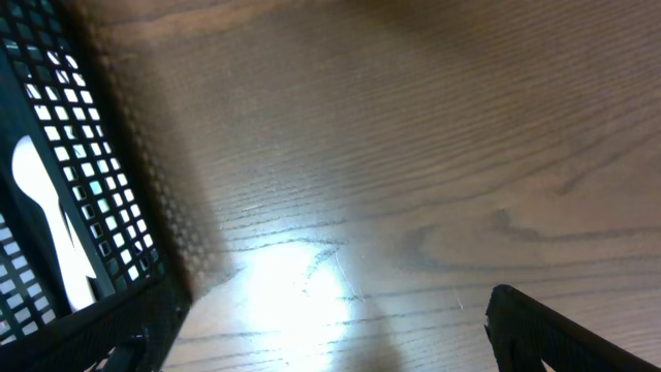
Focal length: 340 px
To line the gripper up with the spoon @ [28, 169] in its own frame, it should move 9.1 inches to the left and 1.0 inches down.
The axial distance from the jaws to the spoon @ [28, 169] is 6.4 inches.
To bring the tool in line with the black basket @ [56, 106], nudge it left.
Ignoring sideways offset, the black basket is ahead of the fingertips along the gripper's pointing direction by 5.0 inches.
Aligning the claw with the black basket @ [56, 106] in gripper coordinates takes 6.4 inches to the left and 1.2 inches up.
